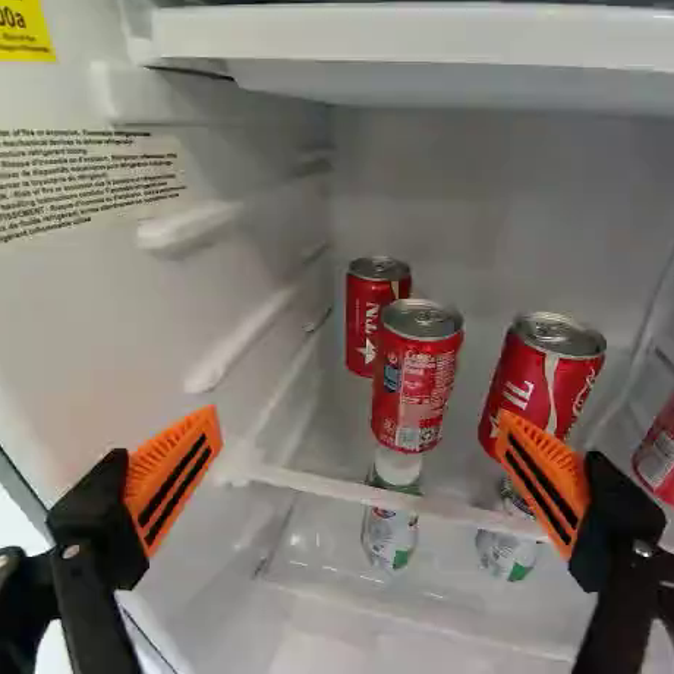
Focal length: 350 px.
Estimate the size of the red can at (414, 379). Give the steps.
Actual size ≈ 11.0 cm
Opposite edges: (404, 452), (425, 301)
Size in the image = √((425 − 404)² + (452 − 301)²) = 152 px
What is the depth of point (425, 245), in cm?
40.9
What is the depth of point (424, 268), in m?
0.423
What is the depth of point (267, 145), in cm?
24.5
